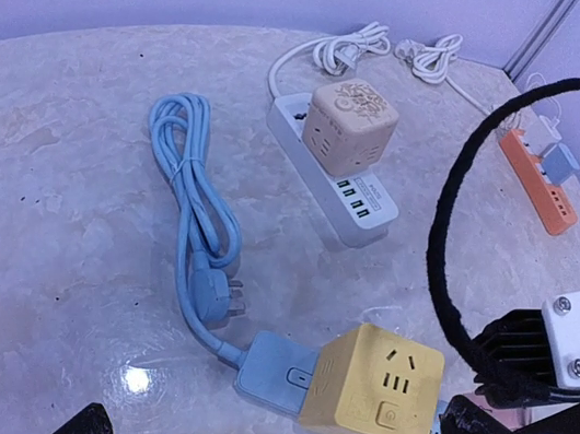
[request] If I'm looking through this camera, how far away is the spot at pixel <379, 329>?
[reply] Around 20.2 cm.
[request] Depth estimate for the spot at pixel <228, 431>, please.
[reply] Around 22.7 cm.
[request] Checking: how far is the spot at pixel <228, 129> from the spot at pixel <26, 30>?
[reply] Around 32.6 cm.
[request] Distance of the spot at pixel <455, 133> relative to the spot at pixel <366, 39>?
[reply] Around 17.6 cm.
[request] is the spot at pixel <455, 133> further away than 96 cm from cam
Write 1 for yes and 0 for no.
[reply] 0
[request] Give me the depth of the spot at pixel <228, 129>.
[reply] Around 36.7 cm.
